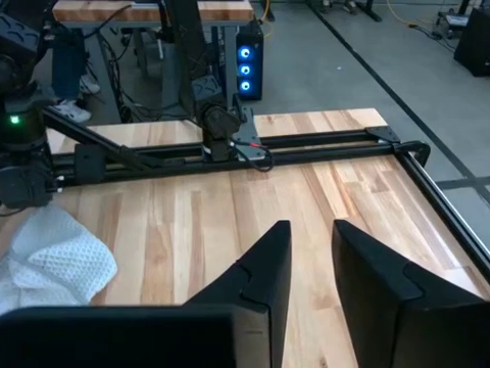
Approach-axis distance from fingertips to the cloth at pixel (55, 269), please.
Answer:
25.7 centimeters
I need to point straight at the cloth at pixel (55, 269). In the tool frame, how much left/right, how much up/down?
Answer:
left 30.4 centimeters; down 19.5 centimeters
